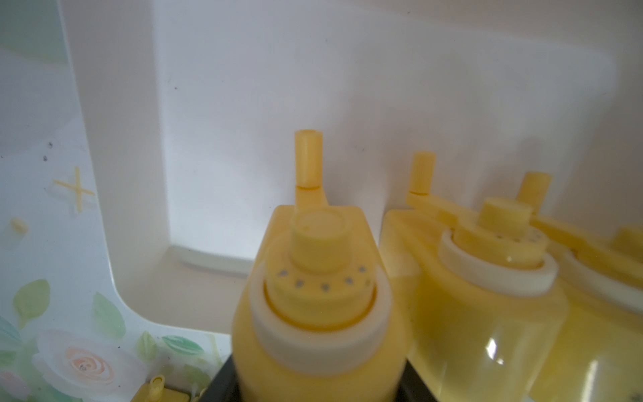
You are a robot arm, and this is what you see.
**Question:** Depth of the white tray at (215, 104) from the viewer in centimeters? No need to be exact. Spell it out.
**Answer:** thirteen centimetres

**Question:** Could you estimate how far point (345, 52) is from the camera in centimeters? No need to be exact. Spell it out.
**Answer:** twelve centimetres

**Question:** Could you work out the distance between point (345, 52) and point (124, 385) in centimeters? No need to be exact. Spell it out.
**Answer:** thirty-four centimetres

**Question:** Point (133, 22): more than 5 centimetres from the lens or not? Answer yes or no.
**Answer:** yes

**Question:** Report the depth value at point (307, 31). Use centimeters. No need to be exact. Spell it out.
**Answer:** twelve centimetres

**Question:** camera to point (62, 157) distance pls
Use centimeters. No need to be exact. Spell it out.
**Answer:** fifteen centimetres

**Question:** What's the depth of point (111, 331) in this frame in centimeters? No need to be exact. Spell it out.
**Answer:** twenty centimetres

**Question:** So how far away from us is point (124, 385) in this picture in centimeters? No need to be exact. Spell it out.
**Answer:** twenty-three centimetres

